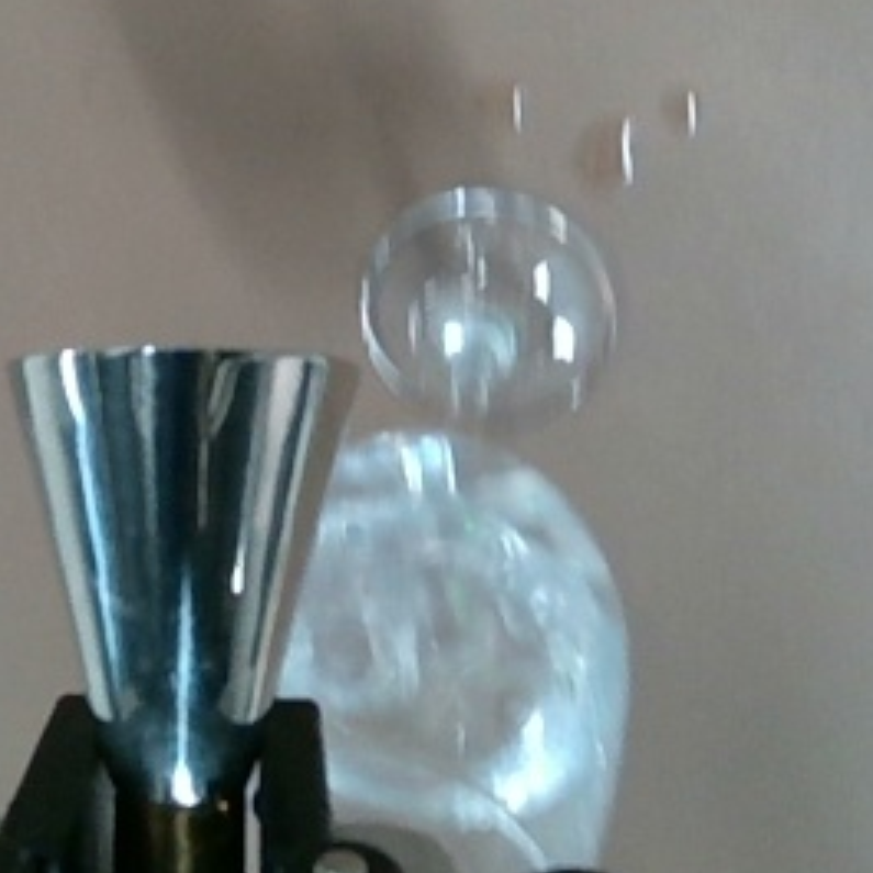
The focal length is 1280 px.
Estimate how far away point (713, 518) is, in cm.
36.6
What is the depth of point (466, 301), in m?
0.350
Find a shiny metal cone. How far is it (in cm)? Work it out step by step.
Location: (182, 459)
Endpoints: (165, 805), (185, 351)
Size in the image = √((185 − 165)² + (805 − 351)²) = 454 px
Actual size ≈ 5.0 cm
Distance from the camera = focal length × actual size ÷ size in the image = 1280 × 5.0 ÷ 454 = 14.1 cm
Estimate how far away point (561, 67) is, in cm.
31.7
